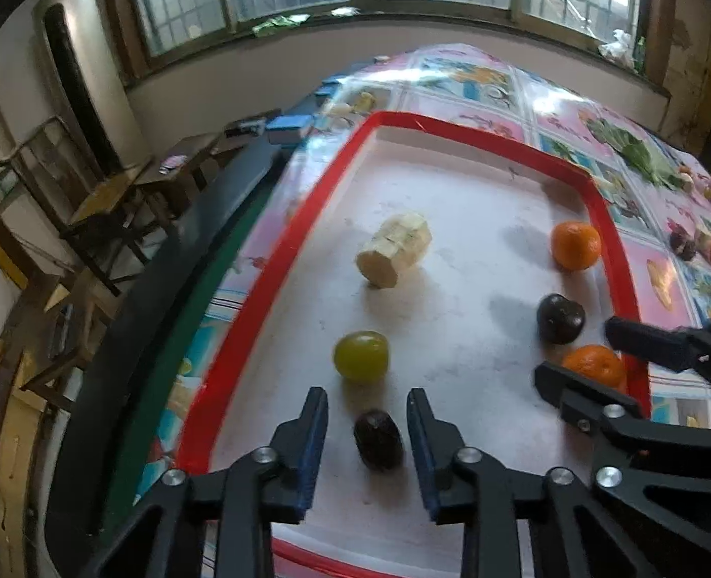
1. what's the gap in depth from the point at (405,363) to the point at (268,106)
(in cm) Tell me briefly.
106 centimeters behind.
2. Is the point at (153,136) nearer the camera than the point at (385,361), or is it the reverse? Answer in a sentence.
That would be the point at (385,361).
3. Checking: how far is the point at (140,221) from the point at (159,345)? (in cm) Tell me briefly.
175 centimeters
